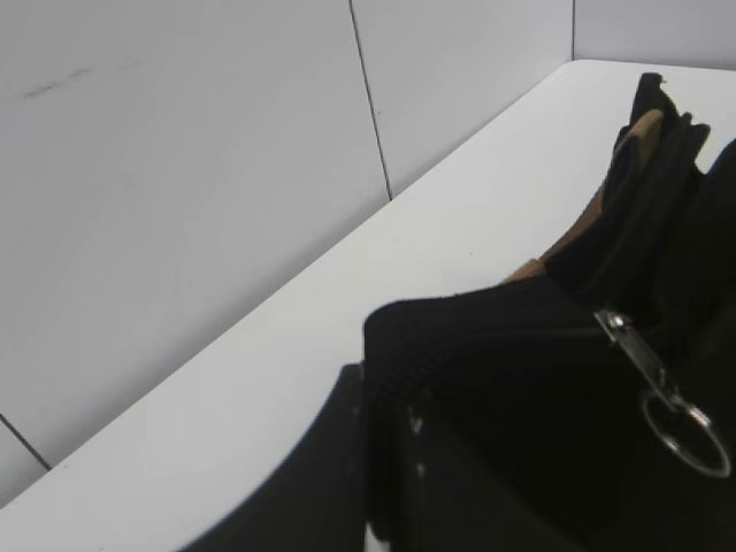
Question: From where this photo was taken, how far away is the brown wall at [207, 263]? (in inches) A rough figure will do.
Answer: I can't see the brown wall here.

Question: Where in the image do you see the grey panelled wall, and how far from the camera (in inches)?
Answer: [174, 174], 16 inches

